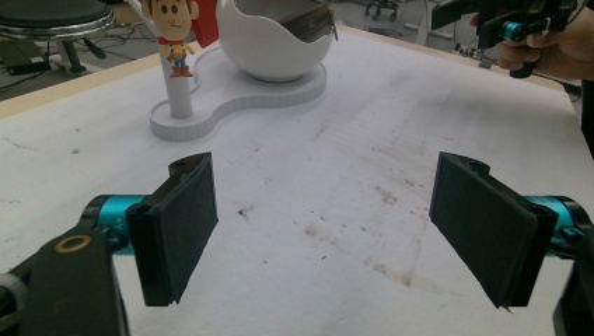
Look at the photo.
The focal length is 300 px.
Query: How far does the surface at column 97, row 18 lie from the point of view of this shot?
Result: Around 891 millimeters.
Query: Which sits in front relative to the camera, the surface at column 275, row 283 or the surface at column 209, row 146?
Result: The surface at column 275, row 283.
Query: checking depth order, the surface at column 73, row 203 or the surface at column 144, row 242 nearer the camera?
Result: The surface at column 144, row 242.
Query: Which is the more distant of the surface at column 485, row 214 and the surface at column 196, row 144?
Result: The surface at column 196, row 144.
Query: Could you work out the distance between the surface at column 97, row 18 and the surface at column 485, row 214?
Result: Around 1126 millimeters.
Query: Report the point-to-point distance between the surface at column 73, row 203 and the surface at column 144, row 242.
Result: Around 175 millimeters.
